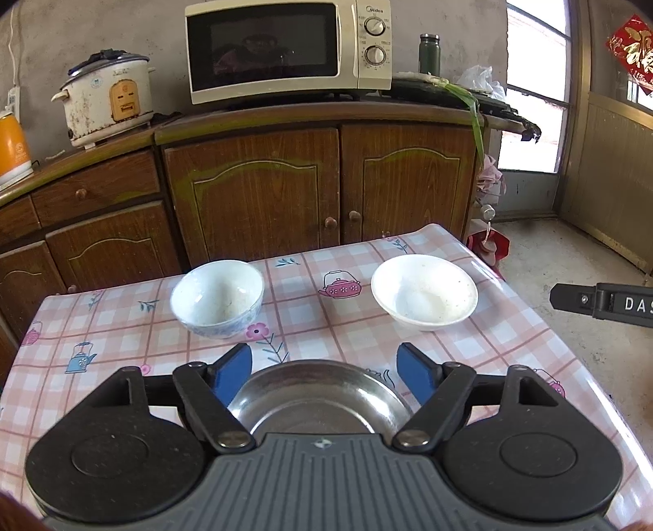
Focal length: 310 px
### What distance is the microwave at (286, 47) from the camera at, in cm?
~51.5 cm

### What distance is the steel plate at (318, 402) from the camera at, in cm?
~31.1 cm

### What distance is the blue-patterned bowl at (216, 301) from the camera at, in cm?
~42.7 cm

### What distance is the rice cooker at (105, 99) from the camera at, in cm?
~50.8 cm

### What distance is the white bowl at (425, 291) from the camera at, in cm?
~45.5 cm

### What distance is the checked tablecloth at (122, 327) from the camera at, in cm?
~40.6 cm

